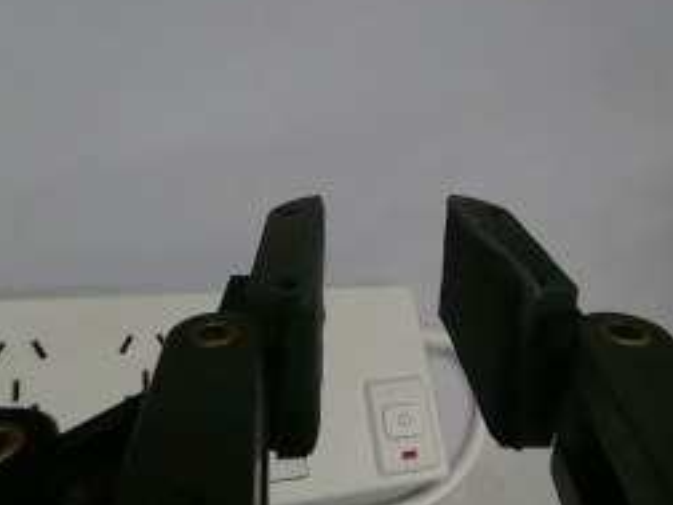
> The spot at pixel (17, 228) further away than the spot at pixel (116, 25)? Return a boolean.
false
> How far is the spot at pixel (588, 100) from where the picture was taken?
about 40.5 cm
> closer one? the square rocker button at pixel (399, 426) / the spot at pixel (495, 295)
the spot at pixel (495, 295)
